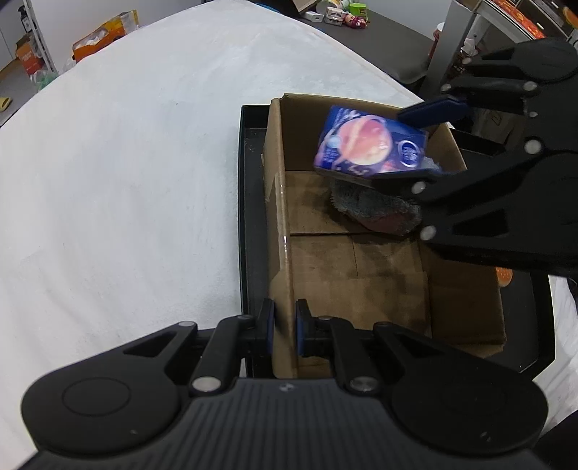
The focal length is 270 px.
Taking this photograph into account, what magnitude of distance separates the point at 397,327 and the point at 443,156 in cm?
18.5

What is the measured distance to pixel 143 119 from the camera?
0.280 metres

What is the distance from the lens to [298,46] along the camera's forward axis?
14.52 inches

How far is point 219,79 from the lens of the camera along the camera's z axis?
319mm

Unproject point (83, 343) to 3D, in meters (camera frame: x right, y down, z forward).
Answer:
(-0.187, 0.095, 0.184)

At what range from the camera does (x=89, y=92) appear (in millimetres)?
293

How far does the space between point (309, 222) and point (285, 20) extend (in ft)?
1.457

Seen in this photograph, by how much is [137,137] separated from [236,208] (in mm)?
160

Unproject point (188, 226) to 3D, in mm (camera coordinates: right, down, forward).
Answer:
(-90, -14, 239)

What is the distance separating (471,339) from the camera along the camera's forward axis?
0.164 m

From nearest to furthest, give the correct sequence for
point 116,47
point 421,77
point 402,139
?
point 402,139
point 116,47
point 421,77

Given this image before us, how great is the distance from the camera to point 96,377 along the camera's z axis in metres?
0.051

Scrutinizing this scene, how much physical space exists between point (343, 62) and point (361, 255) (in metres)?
0.328

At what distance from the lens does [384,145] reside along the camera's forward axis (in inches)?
6.41

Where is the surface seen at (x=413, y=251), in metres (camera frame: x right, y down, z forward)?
(0.130, 0.010, 0.252)

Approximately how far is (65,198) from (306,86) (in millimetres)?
344

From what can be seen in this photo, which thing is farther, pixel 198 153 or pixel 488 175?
pixel 198 153

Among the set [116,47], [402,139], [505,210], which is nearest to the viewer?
[505,210]

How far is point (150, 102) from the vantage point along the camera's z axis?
0.292m

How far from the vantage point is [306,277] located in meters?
0.230

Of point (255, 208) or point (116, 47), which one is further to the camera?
point (116, 47)

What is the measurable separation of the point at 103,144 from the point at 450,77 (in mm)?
705

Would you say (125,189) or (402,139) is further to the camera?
(125,189)
